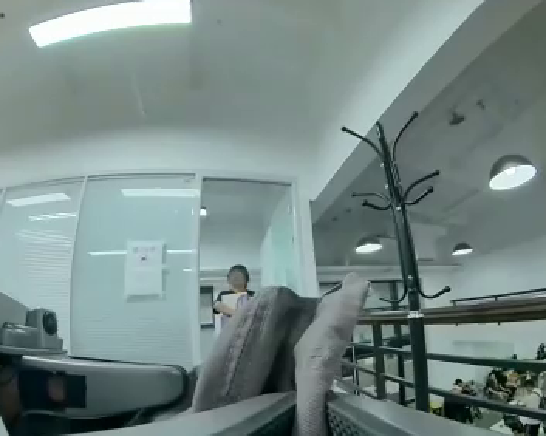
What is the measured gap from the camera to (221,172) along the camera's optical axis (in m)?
2.292

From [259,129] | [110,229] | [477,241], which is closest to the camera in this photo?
[110,229]

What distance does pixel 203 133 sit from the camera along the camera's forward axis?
2412 mm

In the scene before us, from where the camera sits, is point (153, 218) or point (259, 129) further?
point (259, 129)

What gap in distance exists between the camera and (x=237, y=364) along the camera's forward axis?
10.4 centimetres

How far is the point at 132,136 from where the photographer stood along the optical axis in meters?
2.274

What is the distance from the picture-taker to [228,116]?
252.5 centimetres

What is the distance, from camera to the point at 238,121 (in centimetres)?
253.2

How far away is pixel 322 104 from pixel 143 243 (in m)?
2.056

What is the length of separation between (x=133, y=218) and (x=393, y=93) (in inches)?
85.23

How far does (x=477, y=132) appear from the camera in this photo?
2.471 meters

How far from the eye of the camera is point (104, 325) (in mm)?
1603

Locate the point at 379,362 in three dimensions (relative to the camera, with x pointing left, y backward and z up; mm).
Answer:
(-669, -1186, -901)

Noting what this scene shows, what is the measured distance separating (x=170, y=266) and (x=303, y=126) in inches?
79.41

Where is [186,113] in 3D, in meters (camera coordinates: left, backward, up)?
(0.912, -2.453, 1.111)

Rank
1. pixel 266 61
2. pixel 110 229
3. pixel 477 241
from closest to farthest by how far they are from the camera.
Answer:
pixel 110 229 → pixel 266 61 → pixel 477 241

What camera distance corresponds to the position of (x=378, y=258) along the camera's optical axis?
5.264 meters

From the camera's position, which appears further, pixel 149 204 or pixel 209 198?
pixel 209 198

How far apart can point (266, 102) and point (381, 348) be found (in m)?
2.649

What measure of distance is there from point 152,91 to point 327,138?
6.173ft

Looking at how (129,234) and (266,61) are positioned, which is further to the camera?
(266,61)

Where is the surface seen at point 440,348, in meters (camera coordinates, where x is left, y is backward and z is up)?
(-4.567, -4.695, -3.417)

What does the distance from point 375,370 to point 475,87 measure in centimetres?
297.4
